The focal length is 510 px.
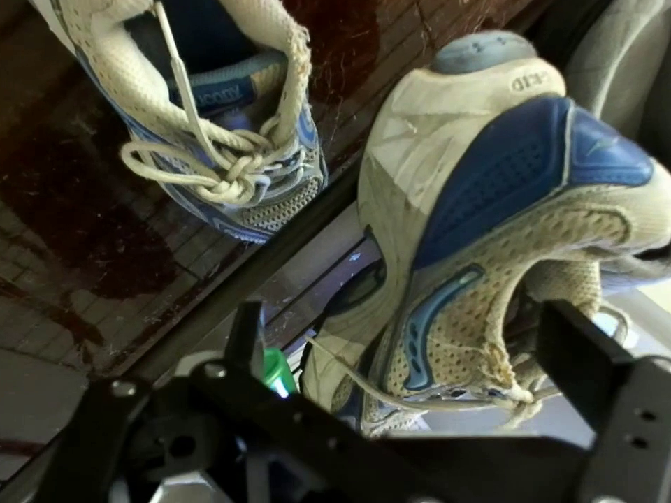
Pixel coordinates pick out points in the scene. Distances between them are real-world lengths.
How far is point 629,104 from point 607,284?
97 mm

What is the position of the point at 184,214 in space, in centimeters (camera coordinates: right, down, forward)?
(-11.5, -2.8, 38.4)

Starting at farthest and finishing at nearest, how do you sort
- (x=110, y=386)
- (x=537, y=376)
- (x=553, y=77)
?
(x=537, y=376) → (x=553, y=77) → (x=110, y=386)

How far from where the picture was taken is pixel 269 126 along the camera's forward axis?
25.1 cm

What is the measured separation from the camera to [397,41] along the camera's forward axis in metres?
0.39

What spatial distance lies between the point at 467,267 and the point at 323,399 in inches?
5.57

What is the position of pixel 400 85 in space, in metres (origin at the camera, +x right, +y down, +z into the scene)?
(0.024, -0.063, 0.196)

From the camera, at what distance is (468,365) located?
8.15 inches

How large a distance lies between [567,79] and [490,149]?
0.06 meters

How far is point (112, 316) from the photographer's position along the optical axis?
417 millimetres

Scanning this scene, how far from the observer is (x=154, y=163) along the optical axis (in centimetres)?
24.6

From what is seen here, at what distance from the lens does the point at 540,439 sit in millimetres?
98

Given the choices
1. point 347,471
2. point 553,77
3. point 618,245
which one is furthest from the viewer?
point 553,77

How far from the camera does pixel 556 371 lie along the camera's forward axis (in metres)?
0.15

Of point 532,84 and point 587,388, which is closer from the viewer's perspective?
point 587,388

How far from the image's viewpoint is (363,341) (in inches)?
10.73

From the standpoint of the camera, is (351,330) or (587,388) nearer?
(587,388)

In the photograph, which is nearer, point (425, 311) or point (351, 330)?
point (425, 311)

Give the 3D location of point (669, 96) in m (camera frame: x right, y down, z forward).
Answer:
(0.163, -0.076, 0.262)

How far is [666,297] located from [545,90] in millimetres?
1206

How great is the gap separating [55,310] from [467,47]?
0.34m

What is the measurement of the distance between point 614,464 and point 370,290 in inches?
7.30

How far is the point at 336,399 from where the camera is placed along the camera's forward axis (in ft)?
0.96
